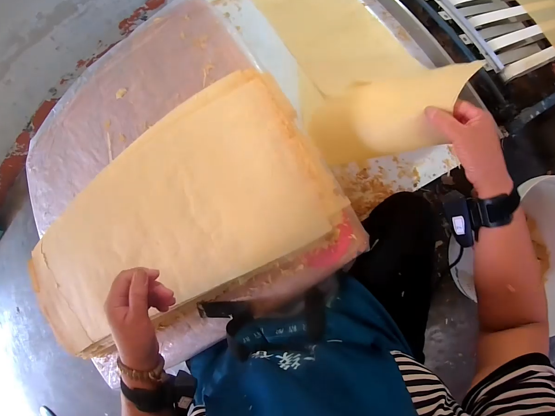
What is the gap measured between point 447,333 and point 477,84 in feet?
2.811

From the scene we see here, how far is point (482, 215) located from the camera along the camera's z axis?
10.70 inches

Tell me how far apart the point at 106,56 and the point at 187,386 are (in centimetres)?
80.2

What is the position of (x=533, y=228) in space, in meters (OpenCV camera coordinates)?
(0.893, 0.075, 0.697)

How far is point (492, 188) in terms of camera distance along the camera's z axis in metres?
0.255

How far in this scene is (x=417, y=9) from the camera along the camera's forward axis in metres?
0.687

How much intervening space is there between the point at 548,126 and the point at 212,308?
1.333 m

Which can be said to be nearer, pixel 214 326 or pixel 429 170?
pixel 214 326

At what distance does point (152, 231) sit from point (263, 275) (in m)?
0.202

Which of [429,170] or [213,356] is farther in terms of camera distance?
[429,170]

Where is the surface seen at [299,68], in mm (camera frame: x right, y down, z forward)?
(46, -349, 648)

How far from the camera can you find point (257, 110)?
40.3 centimetres

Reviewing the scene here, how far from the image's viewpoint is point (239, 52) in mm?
530

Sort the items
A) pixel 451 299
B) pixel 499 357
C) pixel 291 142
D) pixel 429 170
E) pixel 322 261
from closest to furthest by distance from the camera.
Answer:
pixel 499 357, pixel 291 142, pixel 322 261, pixel 429 170, pixel 451 299

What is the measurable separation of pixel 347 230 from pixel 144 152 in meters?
0.370

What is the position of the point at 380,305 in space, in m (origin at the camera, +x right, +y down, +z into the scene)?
(0.171, 0.167, 0.441)

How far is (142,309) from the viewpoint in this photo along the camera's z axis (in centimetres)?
28.5

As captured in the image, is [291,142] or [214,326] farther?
[214,326]

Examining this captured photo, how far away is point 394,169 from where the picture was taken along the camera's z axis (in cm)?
59.8

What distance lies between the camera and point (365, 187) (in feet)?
1.981

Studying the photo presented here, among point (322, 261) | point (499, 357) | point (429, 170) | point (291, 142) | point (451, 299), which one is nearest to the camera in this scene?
point (499, 357)

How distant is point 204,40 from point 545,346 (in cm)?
81.3

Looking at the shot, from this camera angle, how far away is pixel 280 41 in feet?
2.195
